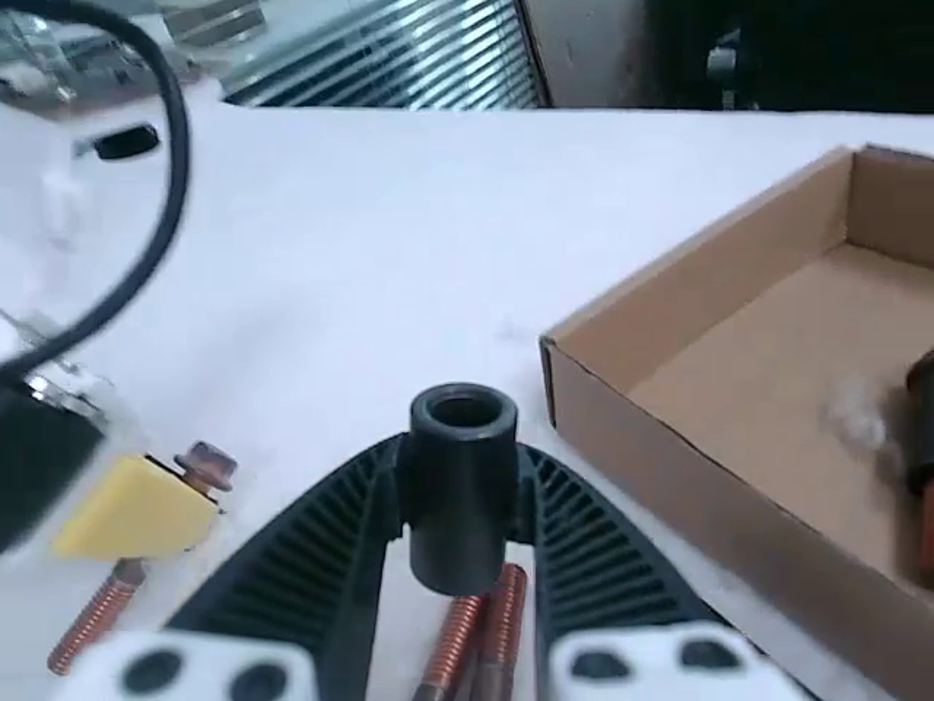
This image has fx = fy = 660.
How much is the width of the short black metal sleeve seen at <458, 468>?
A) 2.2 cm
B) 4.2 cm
A) 2.2 cm

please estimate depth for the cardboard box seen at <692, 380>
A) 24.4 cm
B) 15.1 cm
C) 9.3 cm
A) 24.4 cm

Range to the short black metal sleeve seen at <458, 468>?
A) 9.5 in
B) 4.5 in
B) 4.5 in

